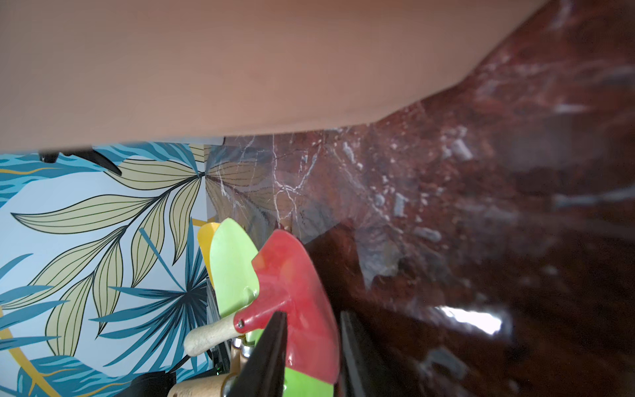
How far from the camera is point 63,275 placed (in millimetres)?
474

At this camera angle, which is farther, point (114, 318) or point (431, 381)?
point (114, 318)

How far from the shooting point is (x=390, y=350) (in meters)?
0.080

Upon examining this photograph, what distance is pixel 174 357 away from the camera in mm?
602

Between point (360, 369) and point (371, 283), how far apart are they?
0.028 metres

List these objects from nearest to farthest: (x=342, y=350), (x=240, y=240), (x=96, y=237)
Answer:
(x=342, y=350) → (x=240, y=240) → (x=96, y=237)

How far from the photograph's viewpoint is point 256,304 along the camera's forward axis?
0.160m

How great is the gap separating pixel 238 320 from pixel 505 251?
0.170 meters

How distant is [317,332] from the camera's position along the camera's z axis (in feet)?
0.344

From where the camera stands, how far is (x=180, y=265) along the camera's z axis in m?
0.588

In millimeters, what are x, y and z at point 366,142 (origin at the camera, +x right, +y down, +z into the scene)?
(21, -19, 84)

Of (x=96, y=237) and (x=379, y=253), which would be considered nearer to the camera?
(x=379, y=253)

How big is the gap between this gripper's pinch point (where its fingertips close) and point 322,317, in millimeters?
7

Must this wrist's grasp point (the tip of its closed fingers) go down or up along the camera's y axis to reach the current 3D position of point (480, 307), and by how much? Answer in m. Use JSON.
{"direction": "up", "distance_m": 0.025}

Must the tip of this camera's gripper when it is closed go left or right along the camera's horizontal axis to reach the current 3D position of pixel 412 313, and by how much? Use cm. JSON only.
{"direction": "right", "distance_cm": 3.2}

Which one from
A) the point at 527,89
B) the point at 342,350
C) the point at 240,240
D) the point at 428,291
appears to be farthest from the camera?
the point at 240,240

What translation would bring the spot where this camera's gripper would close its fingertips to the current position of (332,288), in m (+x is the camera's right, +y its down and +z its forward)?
(0.009, -0.008, 0.014)

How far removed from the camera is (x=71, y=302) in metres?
0.484

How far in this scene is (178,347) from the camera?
0.604m

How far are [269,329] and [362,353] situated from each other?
3.3 centimetres

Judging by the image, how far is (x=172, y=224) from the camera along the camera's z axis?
1.873 feet

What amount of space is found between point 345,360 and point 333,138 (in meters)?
0.085

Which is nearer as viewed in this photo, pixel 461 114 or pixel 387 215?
pixel 461 114

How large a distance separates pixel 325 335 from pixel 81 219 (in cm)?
63.1

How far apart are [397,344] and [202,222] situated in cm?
62.4

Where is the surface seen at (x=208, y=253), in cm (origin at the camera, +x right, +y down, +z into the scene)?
(-9.5, 5.0, 20.6)

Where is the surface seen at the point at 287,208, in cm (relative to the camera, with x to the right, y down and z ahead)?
(-1.6, 0.8, 14.8)
